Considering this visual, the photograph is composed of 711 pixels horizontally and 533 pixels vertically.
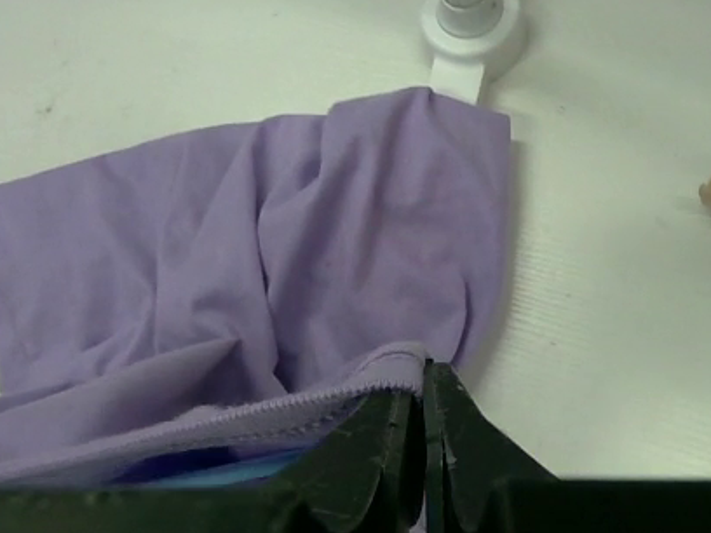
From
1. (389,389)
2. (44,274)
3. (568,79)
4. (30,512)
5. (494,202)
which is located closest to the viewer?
(30,512)

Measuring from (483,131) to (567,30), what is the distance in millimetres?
91

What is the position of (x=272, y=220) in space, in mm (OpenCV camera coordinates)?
(-40, -23, 344)

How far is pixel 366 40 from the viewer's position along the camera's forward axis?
418 millimetres

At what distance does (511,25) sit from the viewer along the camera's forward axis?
363 millimetres

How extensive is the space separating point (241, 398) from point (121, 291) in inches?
4.37

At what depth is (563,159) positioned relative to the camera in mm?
360

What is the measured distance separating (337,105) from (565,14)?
146 mm

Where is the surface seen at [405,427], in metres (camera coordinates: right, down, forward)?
(0.008, 0.025, 0.105)

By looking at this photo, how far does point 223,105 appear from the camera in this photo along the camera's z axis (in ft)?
1.426

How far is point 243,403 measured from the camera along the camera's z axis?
0.344 meters

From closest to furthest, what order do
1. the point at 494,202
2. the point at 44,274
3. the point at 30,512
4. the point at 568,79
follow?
1. the point at 30,512
2. the point at 494,202
3. the point at 568,79
4. the point at 44,274

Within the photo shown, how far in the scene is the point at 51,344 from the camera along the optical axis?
41.5 cm

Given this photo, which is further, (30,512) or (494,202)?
(494,202)

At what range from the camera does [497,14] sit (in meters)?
0.360

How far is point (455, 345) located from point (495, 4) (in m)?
0.181

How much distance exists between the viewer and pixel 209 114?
436 millimetres

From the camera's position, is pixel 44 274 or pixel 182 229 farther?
pixel 44 274

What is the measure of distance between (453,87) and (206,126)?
0.521ft

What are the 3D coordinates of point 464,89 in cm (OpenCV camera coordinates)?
(5.9, -9.5, 36.7)

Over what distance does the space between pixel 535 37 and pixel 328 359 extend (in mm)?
215

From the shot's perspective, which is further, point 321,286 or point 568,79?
point 568,79

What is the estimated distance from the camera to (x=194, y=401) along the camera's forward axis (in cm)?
33.2
